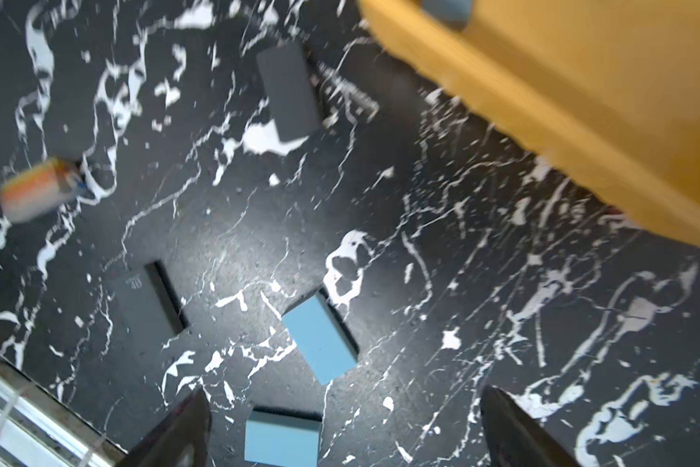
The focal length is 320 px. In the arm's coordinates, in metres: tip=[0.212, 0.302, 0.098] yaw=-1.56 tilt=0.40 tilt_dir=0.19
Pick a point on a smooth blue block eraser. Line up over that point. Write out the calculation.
Smooth blue block eraser: pixel (328, 352)
Going straight down, the gripper lands at: (363, 306)
Gap right in the image: about -0.018 m
Gap up in the image: about -0.022 m
Image right, in the arm's axes = (cos(yaw), sin(yaw)) = (cos(-1.56), sin(-1.56)) = (0.011, -1.000)
Image up, in the arm's axes = (-sin(yaw), cos(yaw)) = (1.000, 0.011)
Move = gap right * image right + gap up * image up = -0.018 * (0.011, -1.000) + (-0.022) * (1.000, 0.011) = (-0.022, 0.018) m
Target = tip + move = (0.212, 0.302) + (-0.022, 0.018) = (0.190, 0.320) m
Distance to move = sqrt((-0.022)^2 + 0.018^2) = 0.028 m
Lined up before moving (within 0.02 m)? 0.028 >= 0.02, so no
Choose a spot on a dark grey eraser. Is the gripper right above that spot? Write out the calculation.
Dark grey eraser: pixel (281, 61)
Going straight down, the gripper lands at: (363, 306)
Gap right in the image: about -0.043 m
Gap up in the image: about 0.123 m
Image right, in the arm's axes = (cos(yaw), sin(yaw)) = (cos(-1.56), sin(-1.56)) = (0.011, -1.000)
Image up, in the arm's axes = (-sin(yaw), cos(yaw)) = (1.000, 0.011)
Move = gap right * image right + gap up * image up = -0.043 * (0.011, -1.000) + 0.123 * (1.000, 0.011) = (0.123, 0.044) m
Target = tip + move = (0.212, 0.302) + (0.123, 0.044) = (0.335, 0.346) m
Distance to move = sqrt(0.123^2 + 0.044^2) = 0.131 m
Lined up (within 0.02 m)? 0.131 >= 0.02, so no
